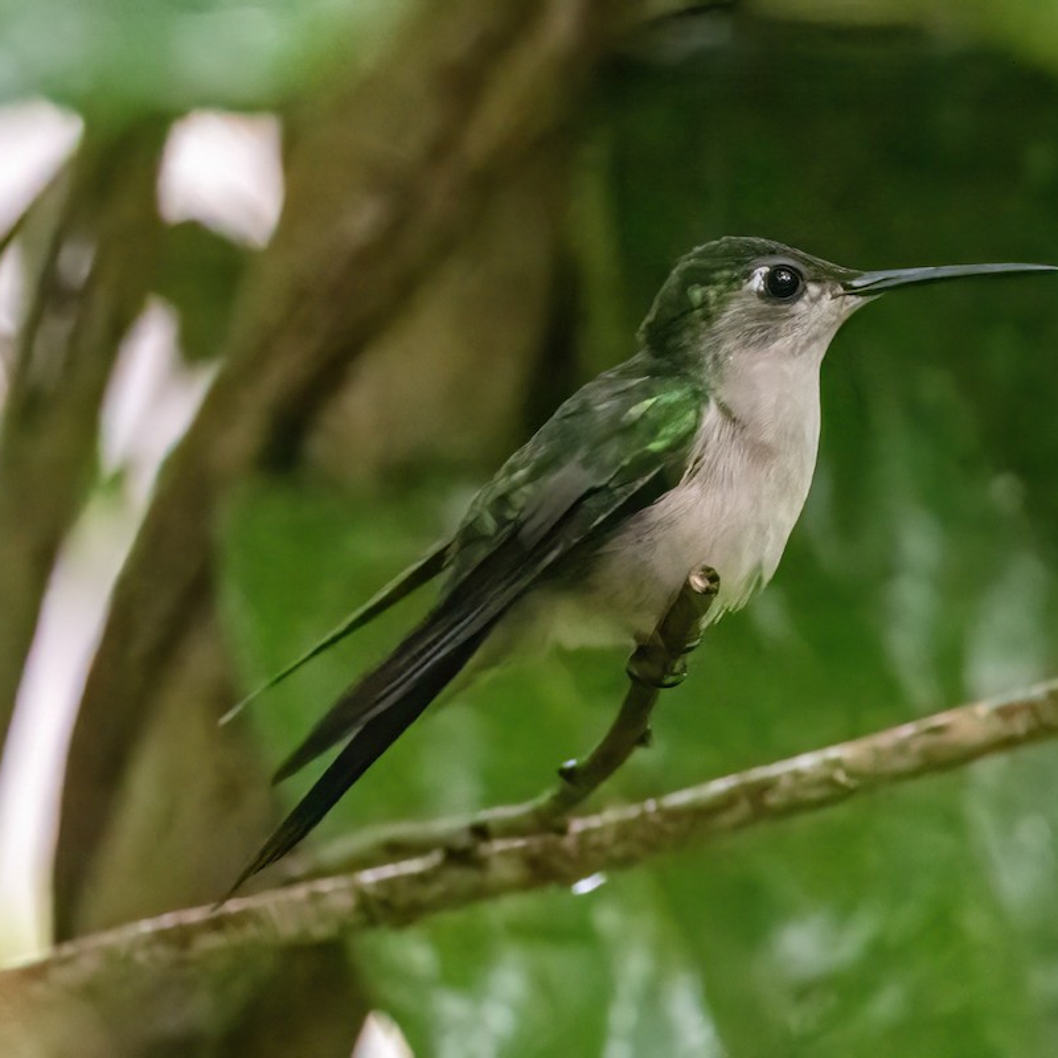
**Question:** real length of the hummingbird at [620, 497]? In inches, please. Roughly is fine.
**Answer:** 5 in.

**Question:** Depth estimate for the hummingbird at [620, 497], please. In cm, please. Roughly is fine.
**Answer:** About 29 cm.

